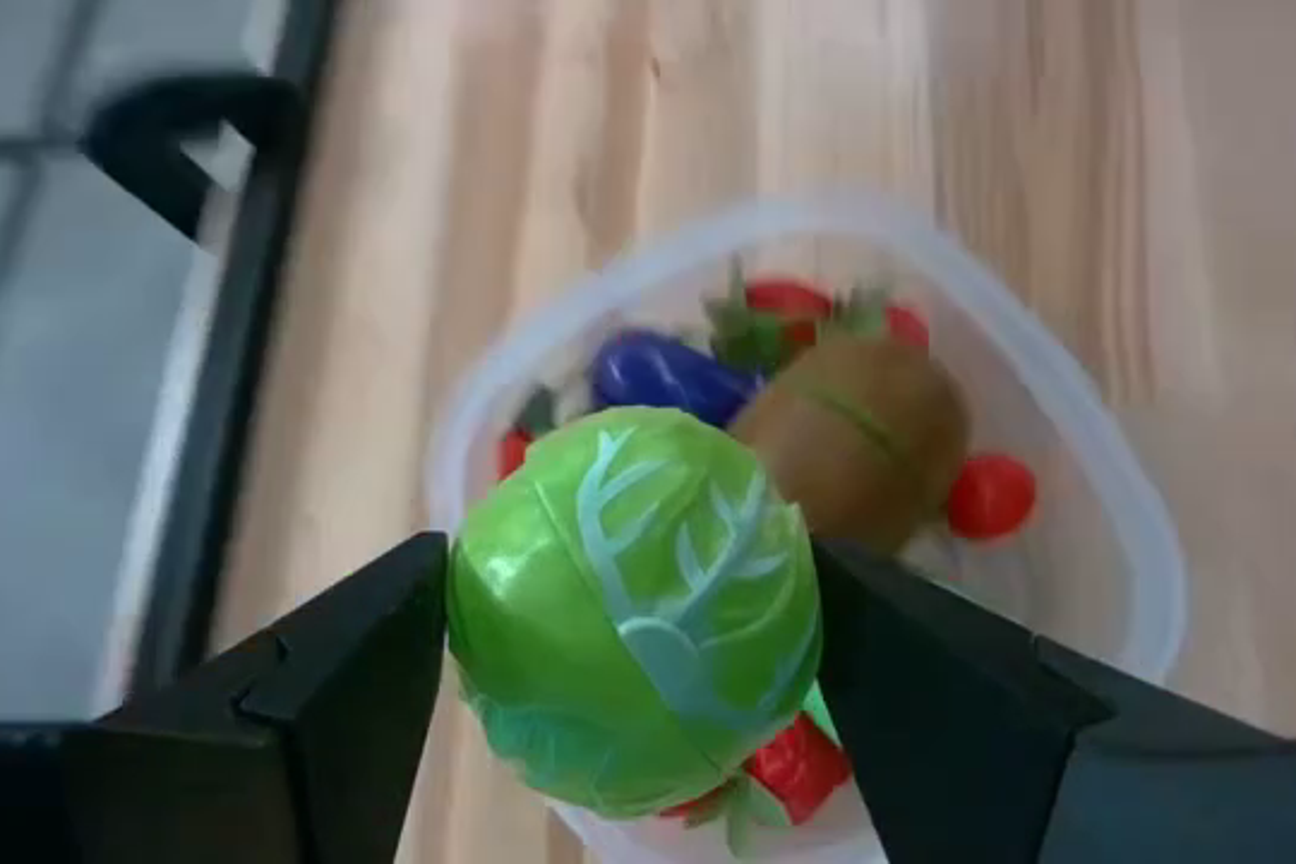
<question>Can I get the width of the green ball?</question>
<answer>4.7cm, roughly.</answer>
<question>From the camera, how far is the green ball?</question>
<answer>That's 8.8cm.</answer>
